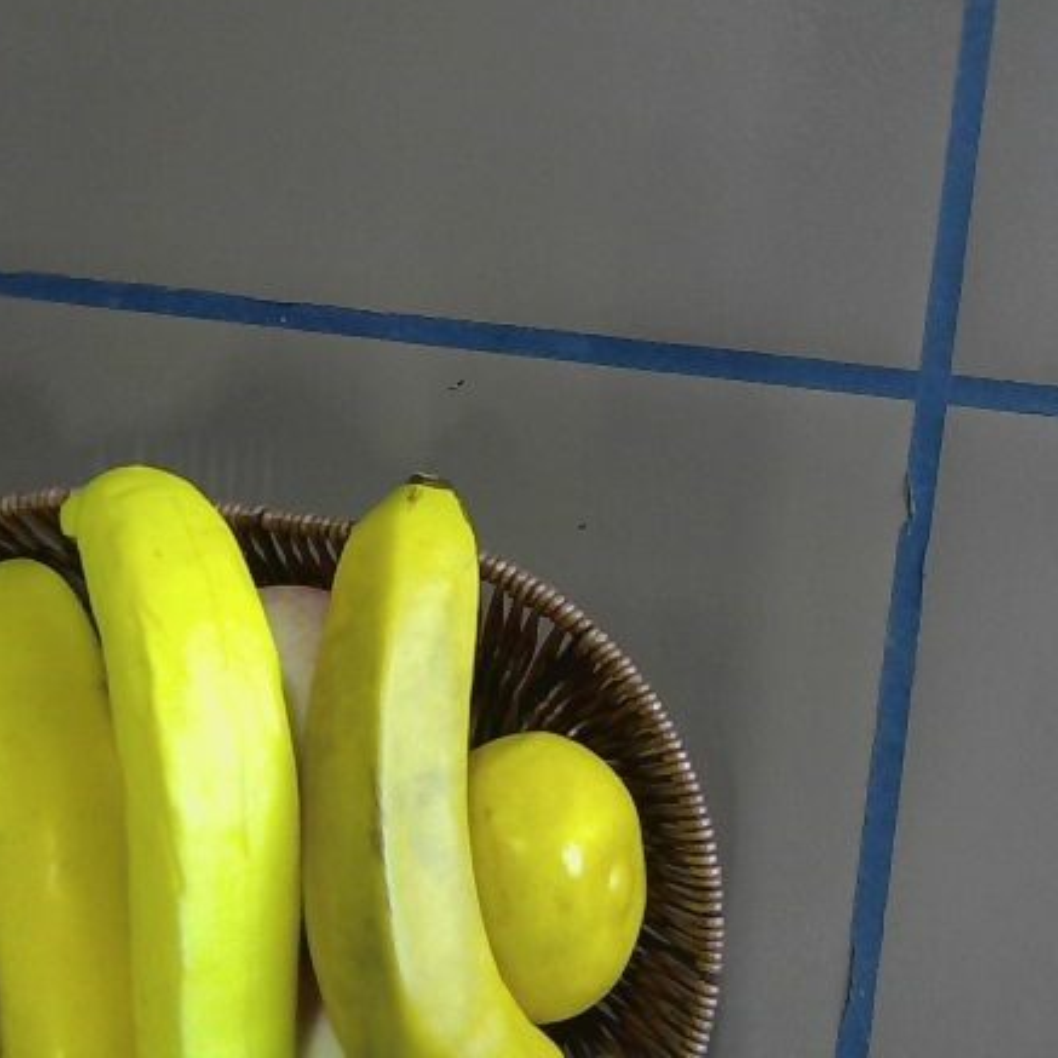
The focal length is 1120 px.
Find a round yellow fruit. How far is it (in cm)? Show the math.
Position in the image: (558, 865)
Edges: (540, 731), (580, 1014)
Size in the image = sqrt((580 - 540)^2 + (1014 - 731)^2) = 286 px
Actual size ≈ 7.7 cm
Depth = focal length * actual size / size in the image = 1120 * 7.7 / 286 = 30.2 cm
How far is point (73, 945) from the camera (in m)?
0.281
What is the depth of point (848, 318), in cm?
37.3
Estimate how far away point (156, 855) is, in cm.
26.1
